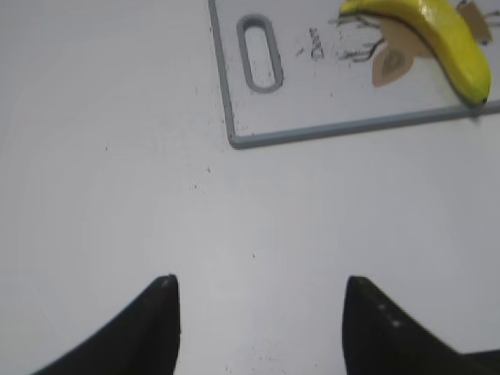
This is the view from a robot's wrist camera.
### how far to the plastic banana @ column 434, row 19 from gripper tips in each direction
You'd move 18.1 cm right, 8.8 cm up and 37.5 cm forward.

